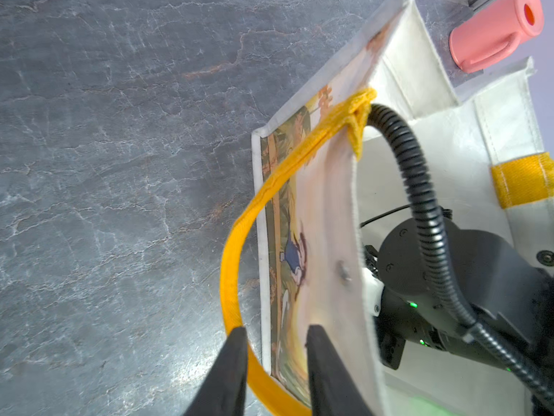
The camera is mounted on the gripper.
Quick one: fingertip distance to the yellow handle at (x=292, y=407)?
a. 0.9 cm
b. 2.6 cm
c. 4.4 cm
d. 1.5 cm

b

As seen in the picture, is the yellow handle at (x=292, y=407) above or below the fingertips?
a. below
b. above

a

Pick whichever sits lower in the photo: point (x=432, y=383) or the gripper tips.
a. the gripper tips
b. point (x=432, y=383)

b

